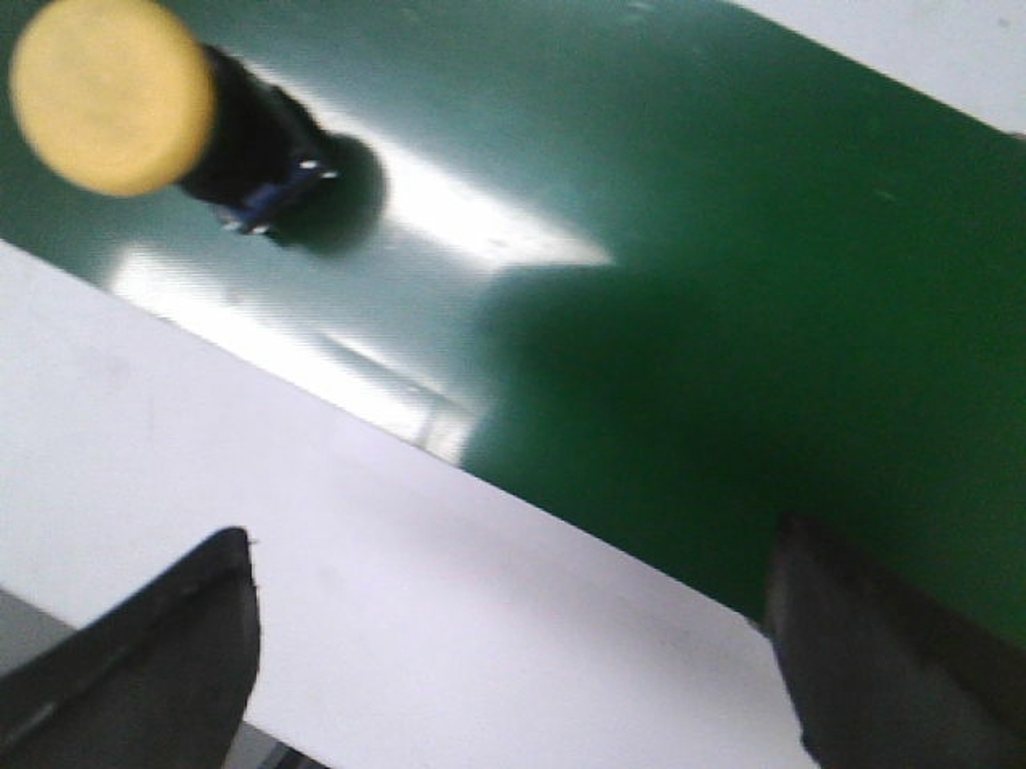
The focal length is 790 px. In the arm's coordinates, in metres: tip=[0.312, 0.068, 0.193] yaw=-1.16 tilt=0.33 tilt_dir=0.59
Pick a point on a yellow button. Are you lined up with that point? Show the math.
Yellow button: at (113, 80)
Spot straight below the gripper: (547, 466)
Gap right in the picture ≈ -0.064 m
Gap up in the picture ≈ 0.078 m
Picture right, in the arm's axes = (cos(yaw), sin(yaw)) = (cos(-1.16), sin(-1.16)) = (0.399, -0.917)
Picture up, in the arm's axes = (-sin(yaw), cos(yaw)) = (0.917, 0.399)
Move = gap right * picture right + gap up * picture up = -0.064 * (0.399, -0.917) + 0.078 * (0.917, 0.399) = (0.046, 0.090) m
Goal = tip + move = (0.312, 0.068) + (0.046, 0.090) = (0.358, 0.158) m
Distance to move = sqrt(0.046^2 + 0.090^2) = 0.101 m
Lined up (within 0.02 m)? 0.101 >= 0.02, so no
